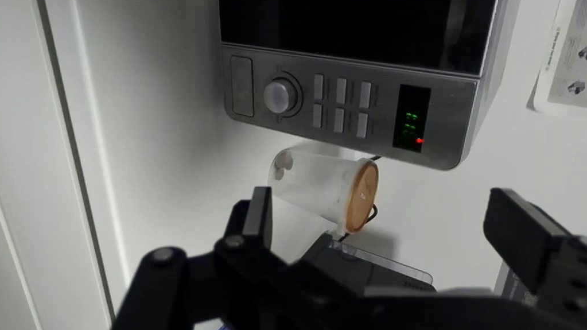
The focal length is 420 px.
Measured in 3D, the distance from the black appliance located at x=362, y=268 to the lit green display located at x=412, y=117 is 49.9 cm.
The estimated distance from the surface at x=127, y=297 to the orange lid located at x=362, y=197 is 44.7 cm.
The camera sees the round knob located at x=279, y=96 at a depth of 35.7 cm.
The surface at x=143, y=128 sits 35.4 cm from the camera.
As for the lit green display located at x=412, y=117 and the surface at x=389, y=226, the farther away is the surface at x=389, y=226.
